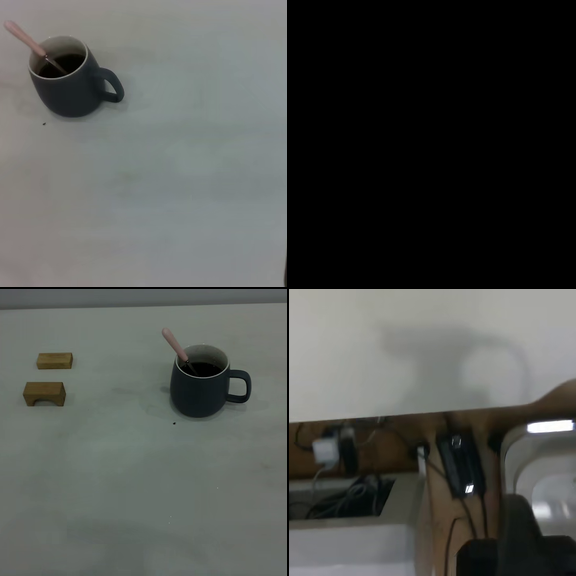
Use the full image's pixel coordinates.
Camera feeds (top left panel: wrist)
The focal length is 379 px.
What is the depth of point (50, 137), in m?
0.549
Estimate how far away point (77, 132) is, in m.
0.553
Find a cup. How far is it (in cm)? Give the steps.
Pixel: (69, 84)
Edges: (54, 38), (91, 112)
Span in pixels = sqrt((91 - 54)^2 + (112 - 38)^2) = 83 px
True span: about 11.3 cm
Distance from the camera = focal length * true span / span in pixels = 379 * 11.3 / 83 = 51.6 cm
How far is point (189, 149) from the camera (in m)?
0.538
